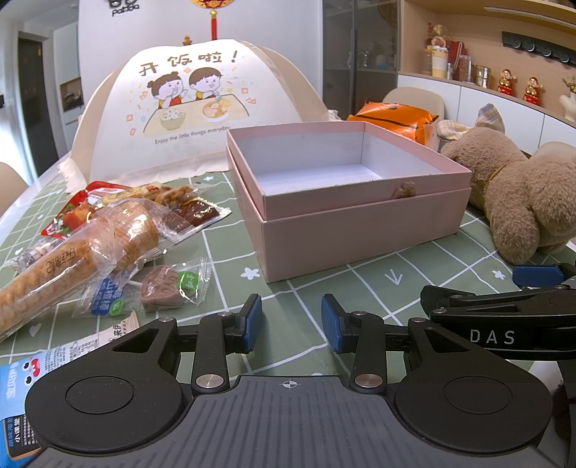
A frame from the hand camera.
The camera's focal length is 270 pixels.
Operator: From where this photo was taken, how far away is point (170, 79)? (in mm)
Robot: Roughly 360 mm from the viewpoint.
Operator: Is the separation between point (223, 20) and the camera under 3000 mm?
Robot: yep
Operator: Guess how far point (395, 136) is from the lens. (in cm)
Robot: That's 30.3 cm.
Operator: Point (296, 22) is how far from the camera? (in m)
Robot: Its depth is about 1.574 m.
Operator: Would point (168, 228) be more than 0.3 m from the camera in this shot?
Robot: nope
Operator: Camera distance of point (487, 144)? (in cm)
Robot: Estimated at 23.6 cm.
